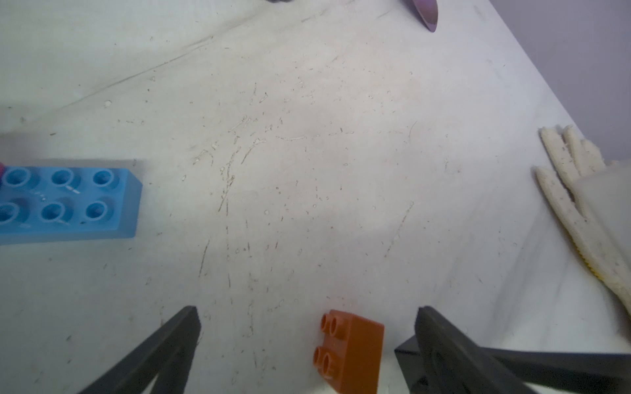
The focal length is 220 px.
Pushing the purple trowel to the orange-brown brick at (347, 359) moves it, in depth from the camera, closer
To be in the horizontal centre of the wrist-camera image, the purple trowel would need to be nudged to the left.
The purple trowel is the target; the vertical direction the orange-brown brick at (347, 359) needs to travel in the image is up.
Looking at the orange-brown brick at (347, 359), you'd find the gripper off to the left in this shot.
